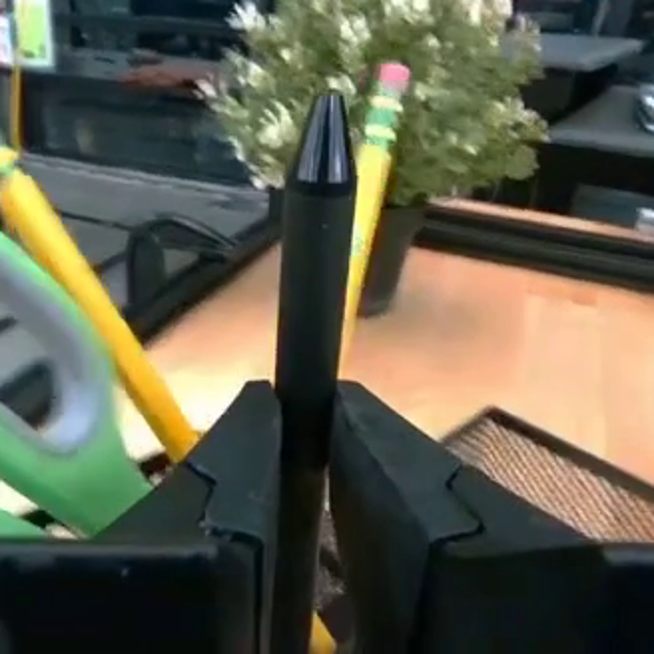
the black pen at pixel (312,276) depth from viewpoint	9 centimetres
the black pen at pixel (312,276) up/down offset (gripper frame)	up 3 centimetres
